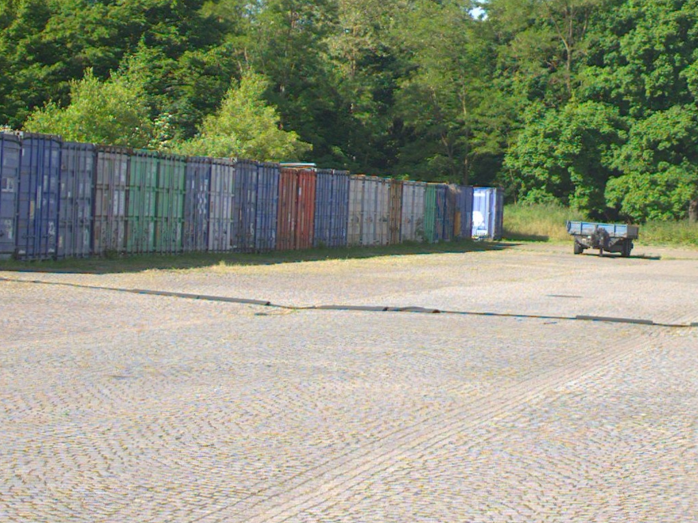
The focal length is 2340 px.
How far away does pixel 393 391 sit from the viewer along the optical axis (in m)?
20.2

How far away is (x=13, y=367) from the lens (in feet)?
69.0

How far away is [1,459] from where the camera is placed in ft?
45.4

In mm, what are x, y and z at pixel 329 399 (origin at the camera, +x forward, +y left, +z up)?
(19005, 160, -1110)

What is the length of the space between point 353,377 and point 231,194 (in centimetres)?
4031

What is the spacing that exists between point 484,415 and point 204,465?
5.06m

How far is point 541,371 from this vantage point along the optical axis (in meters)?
23.7

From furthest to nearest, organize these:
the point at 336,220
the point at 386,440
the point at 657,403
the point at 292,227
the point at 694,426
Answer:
the point at 336,220
the point at 292,227
the point at 657,403
the point at 694,426
the point at 386,440

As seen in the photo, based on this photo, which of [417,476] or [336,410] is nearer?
[417,476]

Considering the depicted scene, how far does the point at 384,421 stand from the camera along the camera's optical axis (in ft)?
57.2

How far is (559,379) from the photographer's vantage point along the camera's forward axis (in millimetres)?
22679

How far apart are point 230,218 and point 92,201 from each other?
1148 cm

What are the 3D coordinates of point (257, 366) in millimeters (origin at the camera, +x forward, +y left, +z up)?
(21970, 860, -977)

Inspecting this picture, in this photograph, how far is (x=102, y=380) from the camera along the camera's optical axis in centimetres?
1941

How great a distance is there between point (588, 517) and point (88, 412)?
5439 mm

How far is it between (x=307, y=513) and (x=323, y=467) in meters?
1.95

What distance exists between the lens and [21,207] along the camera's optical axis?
151ft

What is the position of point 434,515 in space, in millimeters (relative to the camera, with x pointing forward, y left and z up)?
(12390, -454, -1333)

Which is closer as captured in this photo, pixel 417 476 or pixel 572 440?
pixel 417 476

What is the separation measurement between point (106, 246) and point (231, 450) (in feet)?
121

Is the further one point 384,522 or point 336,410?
point 336,410

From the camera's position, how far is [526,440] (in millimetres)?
16337

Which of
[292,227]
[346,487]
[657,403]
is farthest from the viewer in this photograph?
[292,227]
